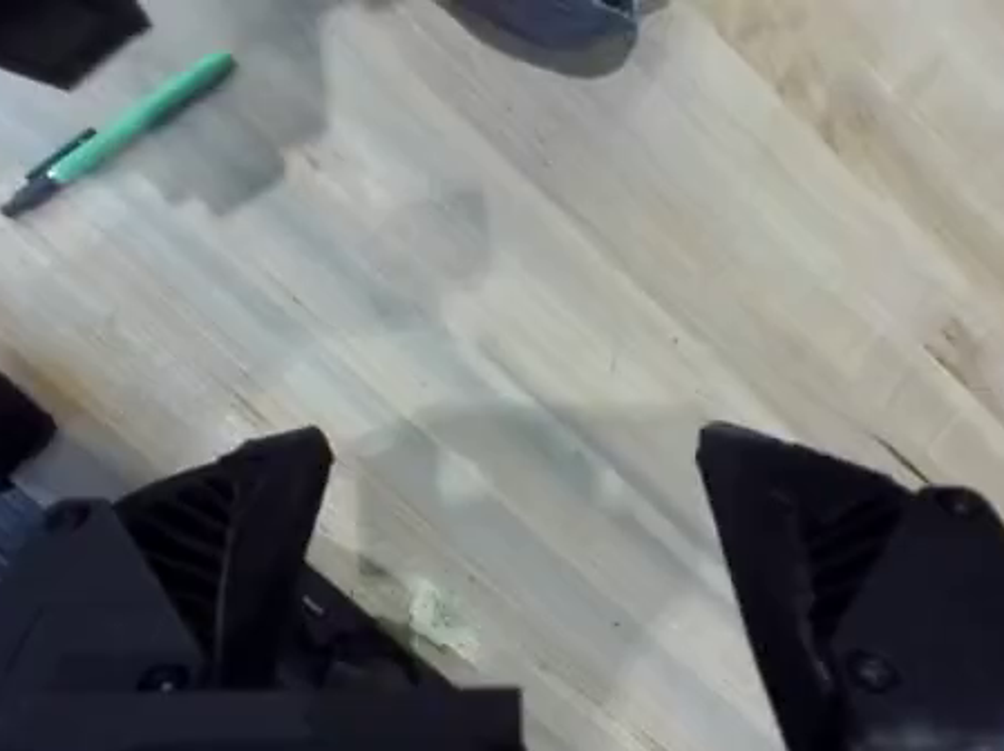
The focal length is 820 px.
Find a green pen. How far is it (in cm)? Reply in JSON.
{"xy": [83, 155], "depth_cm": 43.0}
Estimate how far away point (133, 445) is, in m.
0.447
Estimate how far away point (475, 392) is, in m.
0.463
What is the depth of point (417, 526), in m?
0.464
